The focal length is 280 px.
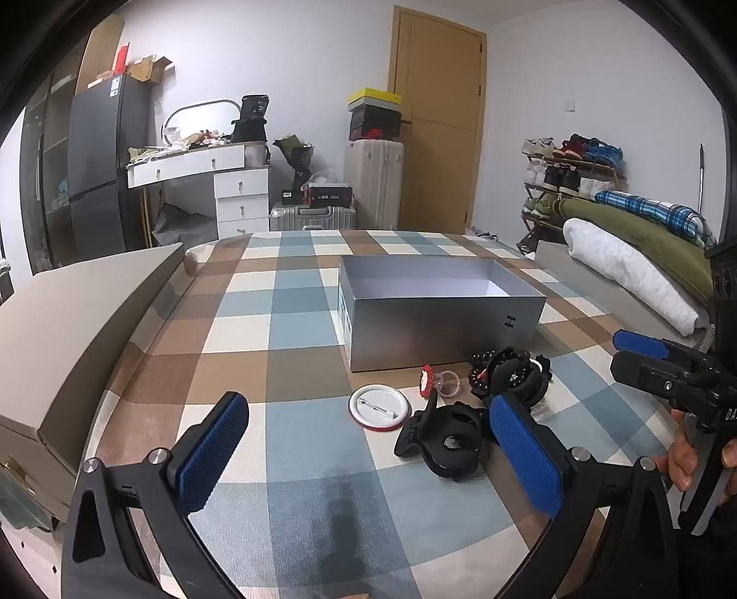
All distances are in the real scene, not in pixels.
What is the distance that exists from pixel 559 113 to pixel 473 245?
5.463 feet

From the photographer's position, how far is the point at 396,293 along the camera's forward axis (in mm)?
298

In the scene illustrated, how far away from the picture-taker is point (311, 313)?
29.6cm

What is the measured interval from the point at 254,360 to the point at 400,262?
0.550ft

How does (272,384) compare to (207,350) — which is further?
(207,350)

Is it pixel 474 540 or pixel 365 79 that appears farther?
pixel 365 79

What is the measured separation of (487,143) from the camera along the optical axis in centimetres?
200.6

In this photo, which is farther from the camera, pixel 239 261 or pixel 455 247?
pixel 455 247

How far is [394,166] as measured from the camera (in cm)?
157.9

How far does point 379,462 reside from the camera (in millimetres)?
152

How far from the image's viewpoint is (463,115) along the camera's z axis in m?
1.909

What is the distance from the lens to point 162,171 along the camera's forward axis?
120.4cm

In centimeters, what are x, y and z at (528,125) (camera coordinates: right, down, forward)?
(118.1, -141.0, 150.6)

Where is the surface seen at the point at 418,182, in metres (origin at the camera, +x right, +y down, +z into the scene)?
(0.412, -1.104, 2.152)

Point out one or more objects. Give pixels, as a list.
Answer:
- grey box lid (78, 314)
- black bead bracelet (479, 369)
- clear ring (435, 380)

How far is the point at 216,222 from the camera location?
1.658 m

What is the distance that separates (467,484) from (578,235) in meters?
0.501

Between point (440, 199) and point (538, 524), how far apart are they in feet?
8.196
